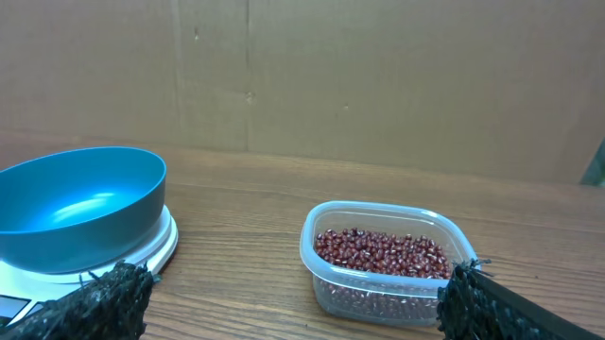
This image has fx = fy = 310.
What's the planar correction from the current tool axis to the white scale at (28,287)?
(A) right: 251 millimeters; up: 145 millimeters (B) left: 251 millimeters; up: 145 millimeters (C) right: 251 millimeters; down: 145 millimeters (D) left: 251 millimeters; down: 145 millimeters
(D) left: 251 millimeters; down: 145 millimeters
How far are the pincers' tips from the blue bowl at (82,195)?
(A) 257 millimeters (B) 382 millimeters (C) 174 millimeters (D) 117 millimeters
(B) 382 millimeters
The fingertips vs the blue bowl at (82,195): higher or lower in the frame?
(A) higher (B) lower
(B) lower
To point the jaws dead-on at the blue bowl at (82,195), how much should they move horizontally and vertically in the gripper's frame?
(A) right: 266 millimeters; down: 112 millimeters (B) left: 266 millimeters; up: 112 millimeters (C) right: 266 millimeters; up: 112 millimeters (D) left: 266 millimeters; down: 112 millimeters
(D) left: 266 millimeters; down: 112 millimeters
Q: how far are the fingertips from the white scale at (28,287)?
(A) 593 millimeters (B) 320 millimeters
(B) 320 millimeters
